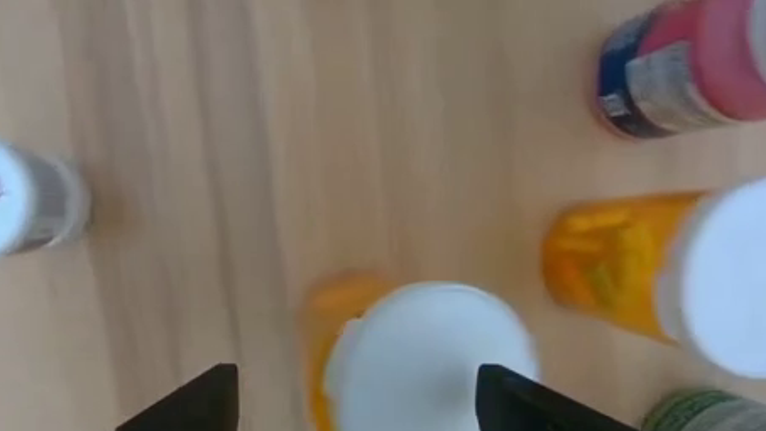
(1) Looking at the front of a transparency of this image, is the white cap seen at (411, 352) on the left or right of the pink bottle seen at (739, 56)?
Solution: left
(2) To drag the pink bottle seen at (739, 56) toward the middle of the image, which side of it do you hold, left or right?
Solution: left
